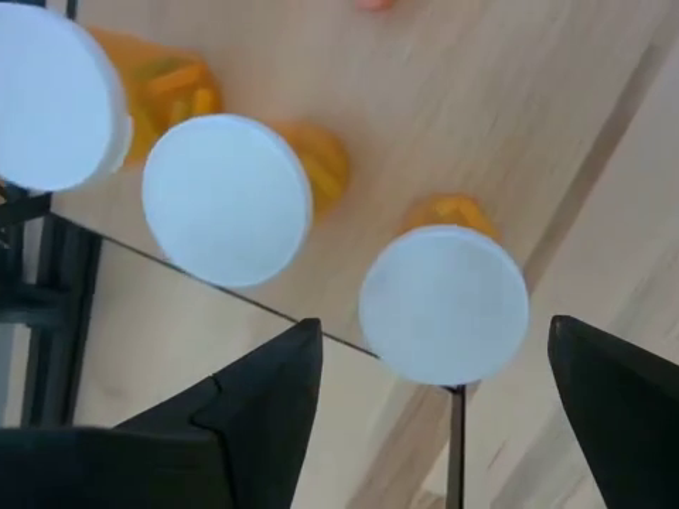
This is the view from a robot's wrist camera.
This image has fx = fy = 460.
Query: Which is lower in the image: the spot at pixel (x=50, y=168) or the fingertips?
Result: The fingertips.
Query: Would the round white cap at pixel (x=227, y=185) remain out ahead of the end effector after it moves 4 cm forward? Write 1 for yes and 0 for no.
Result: 0
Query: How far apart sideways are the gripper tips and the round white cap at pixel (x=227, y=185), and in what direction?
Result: Left 5.3 cm.
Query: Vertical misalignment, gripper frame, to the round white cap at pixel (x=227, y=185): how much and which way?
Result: Up 3.3 cm.
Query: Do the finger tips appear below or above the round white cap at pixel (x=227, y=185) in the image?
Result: Below.
